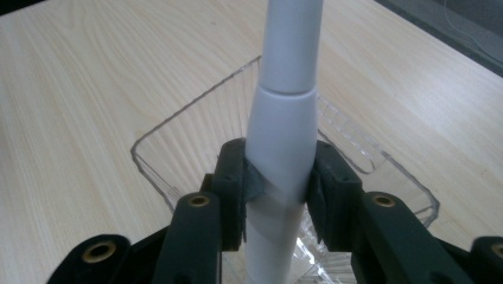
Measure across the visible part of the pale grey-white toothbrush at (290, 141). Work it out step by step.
Real span ≈ 2.3 cm
Edges: (246, 140), (315, 143)
Apparent span = sqrt((315 - 246)^2 + (143 - 140)^2) = 69 px
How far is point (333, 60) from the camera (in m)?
0.30
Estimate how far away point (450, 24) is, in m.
1.32
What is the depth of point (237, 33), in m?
0.33
